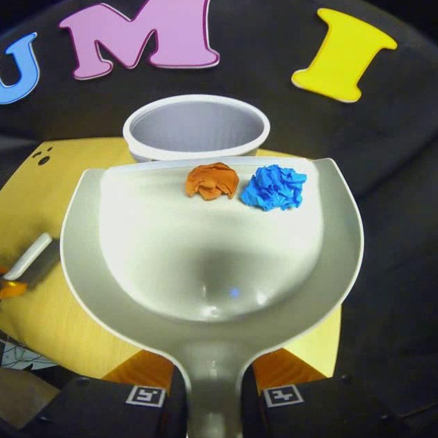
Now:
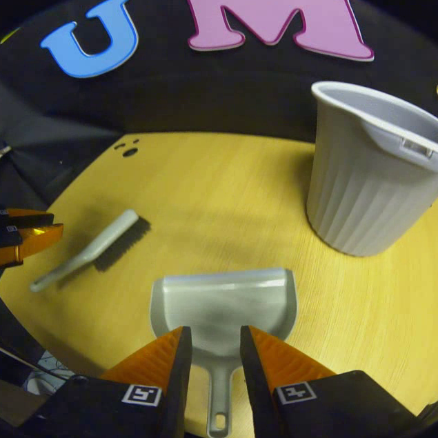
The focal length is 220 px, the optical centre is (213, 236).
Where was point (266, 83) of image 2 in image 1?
[135, 97]
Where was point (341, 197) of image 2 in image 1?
hidden
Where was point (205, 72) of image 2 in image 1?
[88, 94]
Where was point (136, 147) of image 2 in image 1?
[48, 155]
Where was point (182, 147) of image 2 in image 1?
[80, 154]
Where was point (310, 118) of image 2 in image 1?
hidden
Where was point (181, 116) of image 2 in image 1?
[79, 127]
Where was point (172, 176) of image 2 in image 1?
[68, 182]
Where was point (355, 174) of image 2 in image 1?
hidden
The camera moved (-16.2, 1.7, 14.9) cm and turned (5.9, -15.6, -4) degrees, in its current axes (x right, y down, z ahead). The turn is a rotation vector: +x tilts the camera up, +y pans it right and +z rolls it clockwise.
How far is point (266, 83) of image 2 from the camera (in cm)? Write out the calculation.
Same point in image 1: (135, 97)
Lens distortion: too large to triangulate
Depth ≈ 36.4 cm
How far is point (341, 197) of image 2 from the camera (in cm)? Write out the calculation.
Same point in image 1: hidden, so can't triangulate
Depth ≈ 24.5 cm
